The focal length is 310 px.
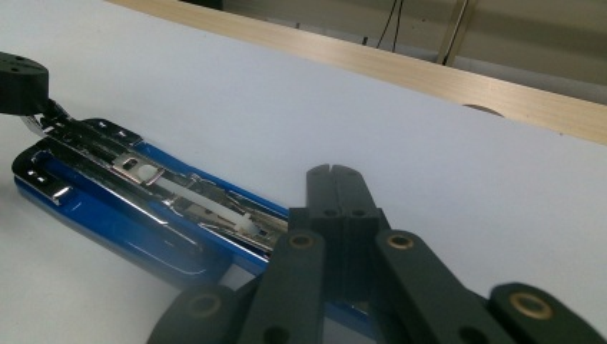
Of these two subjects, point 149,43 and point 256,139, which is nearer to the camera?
point 256,139

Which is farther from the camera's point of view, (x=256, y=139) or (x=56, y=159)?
(x=256, y=139)

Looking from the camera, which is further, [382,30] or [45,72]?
[382,30]

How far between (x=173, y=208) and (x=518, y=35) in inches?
53.47

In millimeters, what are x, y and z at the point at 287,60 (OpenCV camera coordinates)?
(-14, -98, 275)

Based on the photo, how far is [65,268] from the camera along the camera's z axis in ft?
0.451

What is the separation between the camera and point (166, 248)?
13.3 cm

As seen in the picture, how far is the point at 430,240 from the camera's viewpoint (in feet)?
0.496

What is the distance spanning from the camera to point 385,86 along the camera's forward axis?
24.8cm

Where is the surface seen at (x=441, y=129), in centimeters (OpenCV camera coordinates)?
(9.4, -2.8, 21.1)

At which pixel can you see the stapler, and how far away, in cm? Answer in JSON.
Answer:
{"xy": [135, 195], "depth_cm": 13.8}

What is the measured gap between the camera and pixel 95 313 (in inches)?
4.91

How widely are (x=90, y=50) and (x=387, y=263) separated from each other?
13.10 inches

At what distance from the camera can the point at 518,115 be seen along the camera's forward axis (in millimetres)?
261

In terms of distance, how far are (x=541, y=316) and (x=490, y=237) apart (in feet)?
0.388

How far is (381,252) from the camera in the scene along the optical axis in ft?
0.213

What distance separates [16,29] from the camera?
1.024 ft
